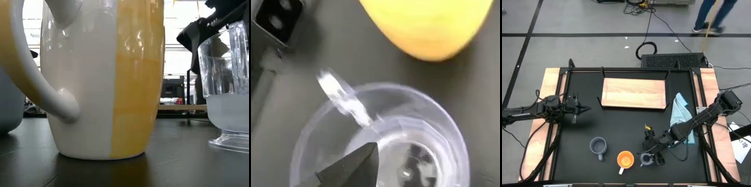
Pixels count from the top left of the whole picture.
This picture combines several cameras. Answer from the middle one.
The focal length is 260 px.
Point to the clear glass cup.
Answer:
(393,164)

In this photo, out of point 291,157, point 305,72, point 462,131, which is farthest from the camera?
point 305,72

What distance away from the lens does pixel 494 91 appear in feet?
0.592

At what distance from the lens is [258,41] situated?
0.226 meters

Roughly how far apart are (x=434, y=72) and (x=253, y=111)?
15.4 centimetres

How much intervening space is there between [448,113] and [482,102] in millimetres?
27

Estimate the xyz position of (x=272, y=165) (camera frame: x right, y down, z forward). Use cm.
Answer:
(-7.8, 5.6, 21.1)

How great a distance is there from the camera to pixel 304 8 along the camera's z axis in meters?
0.241

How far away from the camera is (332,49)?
23.0 cm

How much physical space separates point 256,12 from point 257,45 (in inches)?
13.91

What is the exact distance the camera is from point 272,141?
21.8 centimetres

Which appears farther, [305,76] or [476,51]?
[305,76]

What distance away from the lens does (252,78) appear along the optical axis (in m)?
0.507

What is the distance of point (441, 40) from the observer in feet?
0.473

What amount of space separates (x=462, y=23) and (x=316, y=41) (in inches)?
5.64

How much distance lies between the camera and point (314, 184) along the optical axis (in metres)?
0.069

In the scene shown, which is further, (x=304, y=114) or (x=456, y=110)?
(x=304, y=114)

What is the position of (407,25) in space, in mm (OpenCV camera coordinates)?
(17, -34, 130)
